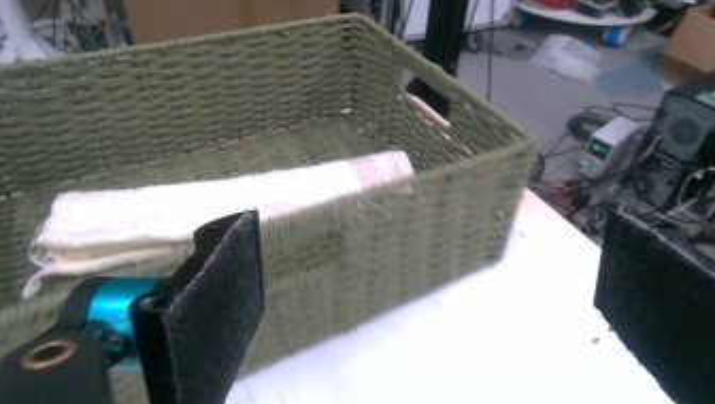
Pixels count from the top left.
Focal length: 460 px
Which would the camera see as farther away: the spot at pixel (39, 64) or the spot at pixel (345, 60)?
I think the spot at pixel (345, 60).

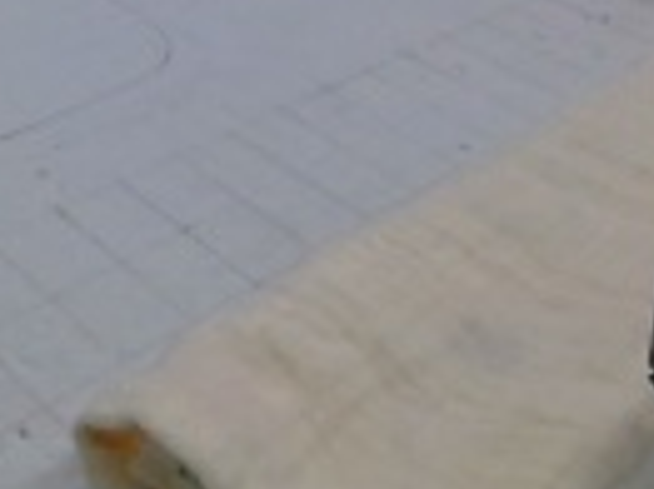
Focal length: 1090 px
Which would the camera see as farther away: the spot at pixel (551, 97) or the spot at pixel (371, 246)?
I think the spot at pixel (551, 97).

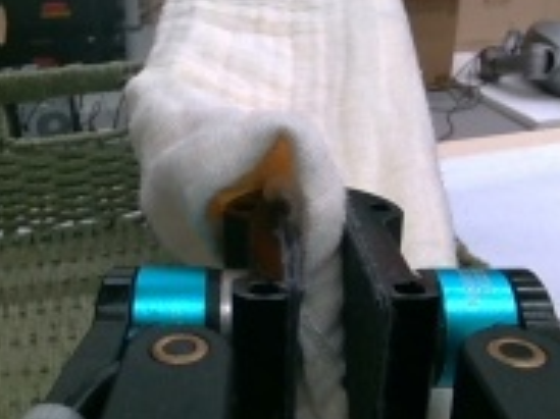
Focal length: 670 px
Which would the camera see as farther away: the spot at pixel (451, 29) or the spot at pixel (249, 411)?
I think the spot at pixel (451, 29).

